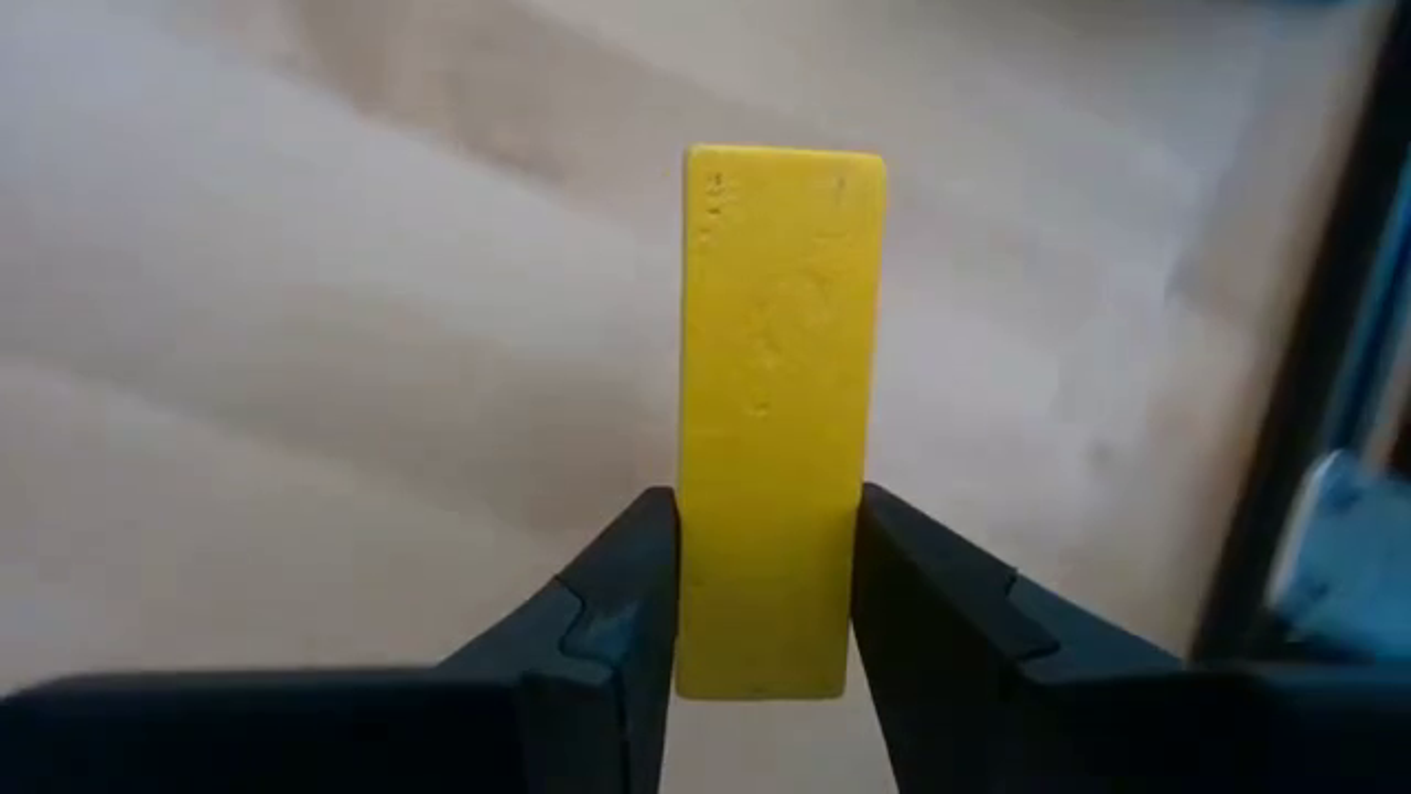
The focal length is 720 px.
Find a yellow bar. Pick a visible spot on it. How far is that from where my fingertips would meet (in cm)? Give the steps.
Where the fingertips would meet: at (773, 519), depth ≈ 10.9 cm
Yellow bar: at (781, 398), depth ≈ 9.2 cm
Ahead = object depth - fingertip depth = 9.2 - 10.9 = -1.7 cm
Right of the fingertips ≈ -0.1 cm
Down from the fingertips ≈ -1.8 cm
Distance = √(ahead² + right² + down²) = √((-1.7)² + (-0.1)² + (-1.8)²) = 2.5 cm
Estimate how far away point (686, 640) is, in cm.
9.5
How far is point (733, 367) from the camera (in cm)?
9.1
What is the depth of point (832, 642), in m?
0.097
